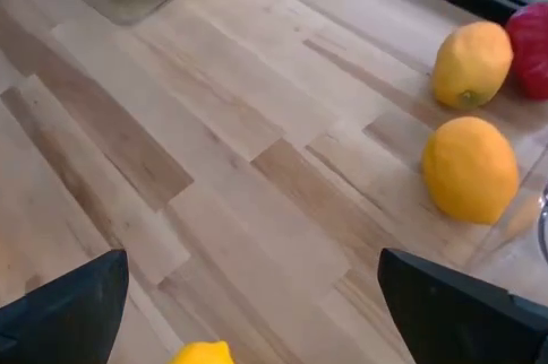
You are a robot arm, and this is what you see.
Q: With respect to the gripper, is the red toy pepper @ (x=545, y=25) located on the left or on the right?
A: Right.
Q: In this wrist-cam shot, should you move up or down to point straight at the red toy pepper @ (x=545, y=25)?
A: Up.
Q: How far away along the pointing direction is the red toy pepper @ (x=545, y=25) from the gripper fingertips, in meters? No need to be exact.
A: ~0.21 m.
